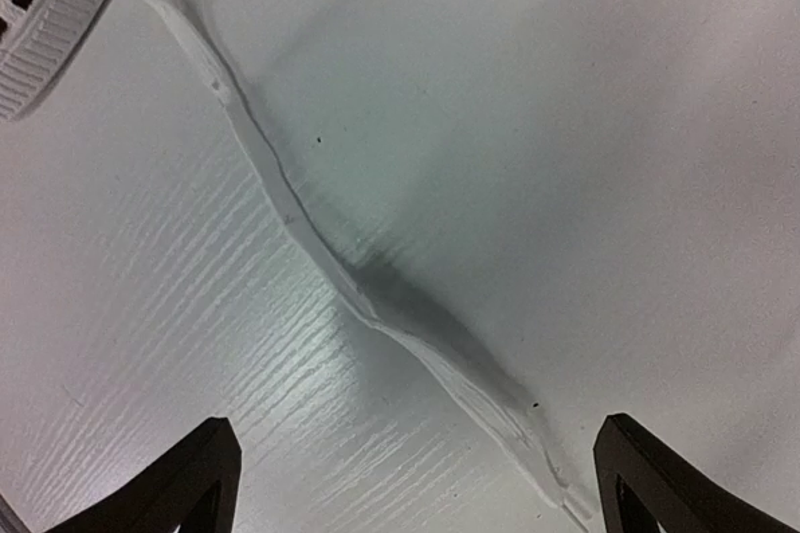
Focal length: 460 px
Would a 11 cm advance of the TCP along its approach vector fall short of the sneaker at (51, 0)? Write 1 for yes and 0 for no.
0
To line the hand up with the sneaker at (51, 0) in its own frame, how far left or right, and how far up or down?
It's 13.6 cm to the left and 10.5 cm up in the gripper's frame.
